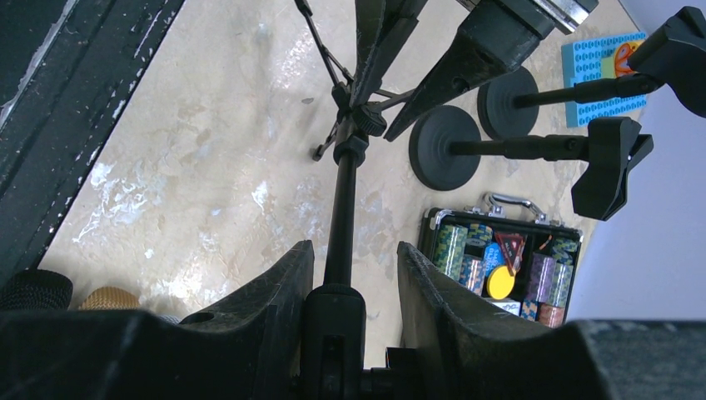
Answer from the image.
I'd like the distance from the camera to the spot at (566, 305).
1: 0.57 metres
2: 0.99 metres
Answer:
1: 0.57 metres
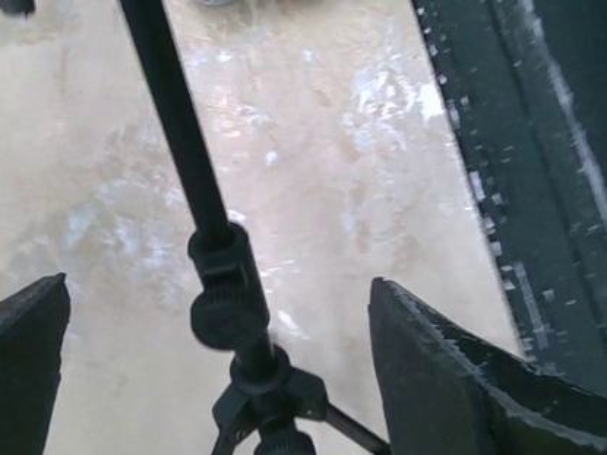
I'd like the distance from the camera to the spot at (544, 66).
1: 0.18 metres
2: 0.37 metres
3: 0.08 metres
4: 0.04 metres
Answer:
2: 0.37 metres
